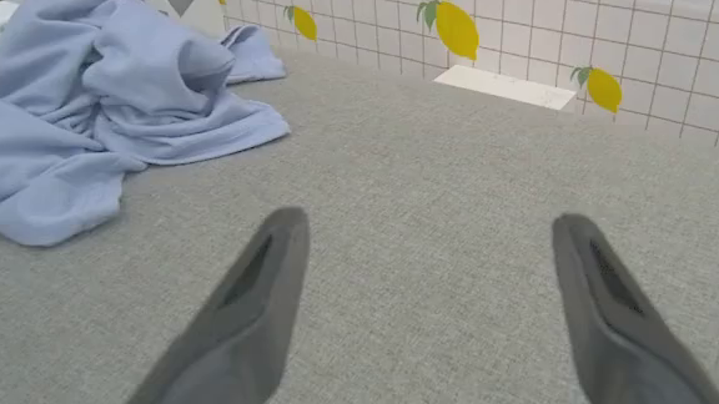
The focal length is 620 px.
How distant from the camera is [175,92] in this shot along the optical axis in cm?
35.1

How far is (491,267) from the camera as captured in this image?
0.276 m

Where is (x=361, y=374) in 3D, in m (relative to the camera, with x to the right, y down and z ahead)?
(0.001, 0.065, 0.235)

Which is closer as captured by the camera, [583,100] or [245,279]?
[245,279]

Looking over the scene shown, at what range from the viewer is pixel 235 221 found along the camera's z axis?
0.319 m

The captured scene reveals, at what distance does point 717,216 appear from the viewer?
0.979ft

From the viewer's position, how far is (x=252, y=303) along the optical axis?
8.6 cm

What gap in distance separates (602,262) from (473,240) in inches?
7.95

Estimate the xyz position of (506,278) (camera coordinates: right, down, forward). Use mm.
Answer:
(65, 34, 268)

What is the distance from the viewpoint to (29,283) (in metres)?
0.300

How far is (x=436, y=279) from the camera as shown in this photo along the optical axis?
0.272 m

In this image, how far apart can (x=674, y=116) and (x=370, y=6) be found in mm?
537

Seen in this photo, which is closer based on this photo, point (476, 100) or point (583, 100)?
point (476, 100)

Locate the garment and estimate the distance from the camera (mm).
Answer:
[85,101], 374 mm

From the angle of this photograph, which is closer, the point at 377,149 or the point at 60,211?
the point at 60,211

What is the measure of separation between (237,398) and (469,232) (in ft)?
0.754

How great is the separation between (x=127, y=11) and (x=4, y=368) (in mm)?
199

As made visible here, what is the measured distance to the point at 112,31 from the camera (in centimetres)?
35.3
